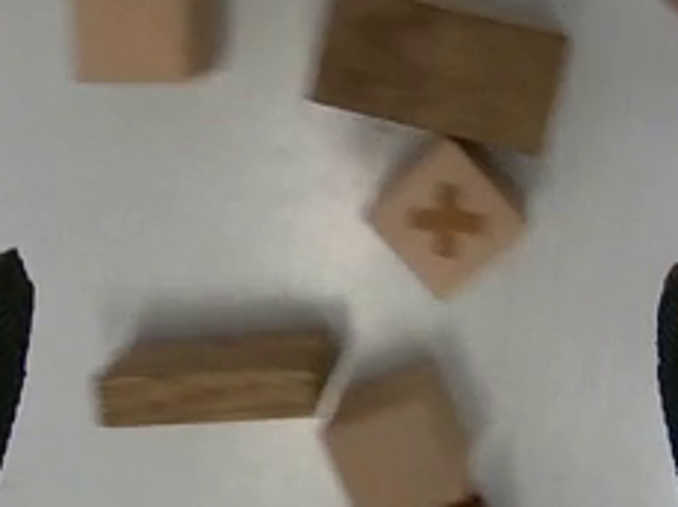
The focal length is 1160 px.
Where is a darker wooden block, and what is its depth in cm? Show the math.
Pixel: (408, 60)
Edge pixels: (322, 40), (554, 95)
Apparent span = √((554 - 322)² + (95 - 40)²) = 238 px
Actual span ≈ 5.7 cm
Distance = focal length × actual span / apparent span = 1160 × 5.7 / 238 = 27.8 cm
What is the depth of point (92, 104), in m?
0.319
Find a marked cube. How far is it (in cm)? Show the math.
Pixel: (449, 216)
Edge pixels: (406, 169), (491, 263)
Apparent span = √((491 - 406)² + (263 - 169)²) = 127 px
Actual span ≈ 3.1 cm
Distance = focal length × actual span / apparent span = 1160 × 3.1 / 127 = 28.3 cm
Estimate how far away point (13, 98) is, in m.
0.322
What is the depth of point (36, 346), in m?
0.334
